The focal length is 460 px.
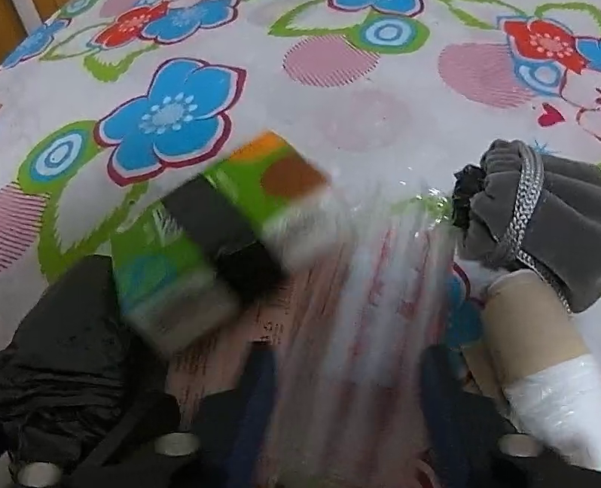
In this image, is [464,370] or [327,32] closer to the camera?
[464,370]

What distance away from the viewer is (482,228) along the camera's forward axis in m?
0.133

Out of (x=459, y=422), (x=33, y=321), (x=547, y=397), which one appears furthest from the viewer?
(x=33, y=321)

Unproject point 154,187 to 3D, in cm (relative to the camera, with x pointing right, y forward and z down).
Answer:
(-6.5, 19.8, -2.5)

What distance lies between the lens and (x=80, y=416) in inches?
4.37

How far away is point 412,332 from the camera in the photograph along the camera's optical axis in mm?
139

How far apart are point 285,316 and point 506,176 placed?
80 millimetres

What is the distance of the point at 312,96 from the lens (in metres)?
0.221

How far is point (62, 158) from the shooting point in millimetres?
224

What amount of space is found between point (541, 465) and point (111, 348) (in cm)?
11.3

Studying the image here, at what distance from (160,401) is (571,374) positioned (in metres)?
0.115

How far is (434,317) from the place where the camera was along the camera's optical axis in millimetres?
142

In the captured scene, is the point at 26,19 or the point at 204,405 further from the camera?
the point at 26,19

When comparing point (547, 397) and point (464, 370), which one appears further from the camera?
point (464, 370)

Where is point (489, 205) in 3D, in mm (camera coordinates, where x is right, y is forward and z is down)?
(55, 128, -11)

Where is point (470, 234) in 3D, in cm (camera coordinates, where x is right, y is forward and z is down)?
(5.3, 13.8, -0.3)

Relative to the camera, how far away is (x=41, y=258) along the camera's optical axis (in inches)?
7.29

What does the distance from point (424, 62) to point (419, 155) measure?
0.073m

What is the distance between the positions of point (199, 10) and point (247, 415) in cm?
30.3

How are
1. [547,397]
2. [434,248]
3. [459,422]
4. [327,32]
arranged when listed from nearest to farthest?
[459,422] < [547,397] < [434,248] < [327,32]

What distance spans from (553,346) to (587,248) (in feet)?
0.099

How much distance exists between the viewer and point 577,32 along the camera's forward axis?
0.784ft

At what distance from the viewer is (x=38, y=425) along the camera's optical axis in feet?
0.352
